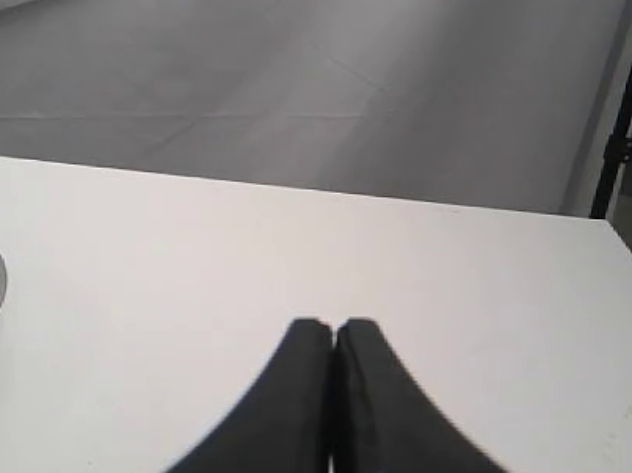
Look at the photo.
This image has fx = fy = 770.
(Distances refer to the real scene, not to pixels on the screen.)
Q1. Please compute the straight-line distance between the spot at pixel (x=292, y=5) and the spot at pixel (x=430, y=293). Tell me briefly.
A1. 66.9 centimetres

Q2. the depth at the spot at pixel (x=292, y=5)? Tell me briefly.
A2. 111.8 centimetres from the camera.

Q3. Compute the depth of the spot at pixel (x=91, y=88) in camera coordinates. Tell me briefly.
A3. Looks like 116.9 centimetres.

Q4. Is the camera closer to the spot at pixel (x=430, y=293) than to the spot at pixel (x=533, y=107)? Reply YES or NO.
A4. YES

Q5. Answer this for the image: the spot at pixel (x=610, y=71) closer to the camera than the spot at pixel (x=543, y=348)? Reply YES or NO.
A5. NO

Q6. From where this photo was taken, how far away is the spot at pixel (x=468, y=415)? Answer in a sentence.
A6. Its depth is about 46.3 centimetres.

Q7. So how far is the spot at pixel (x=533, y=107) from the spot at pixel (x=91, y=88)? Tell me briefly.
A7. approx 66.8 centimetres

